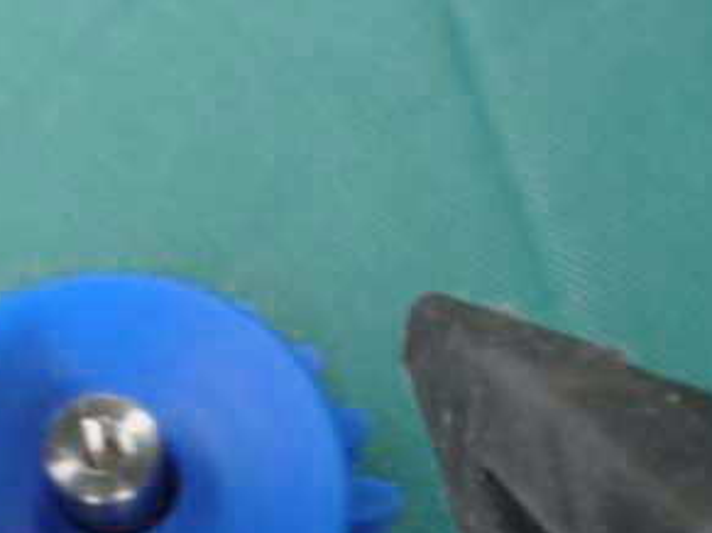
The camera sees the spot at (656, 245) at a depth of 24 centimeters.
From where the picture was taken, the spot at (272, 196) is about 24 centimeters away.
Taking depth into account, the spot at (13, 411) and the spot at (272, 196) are 8 centimeters apart.
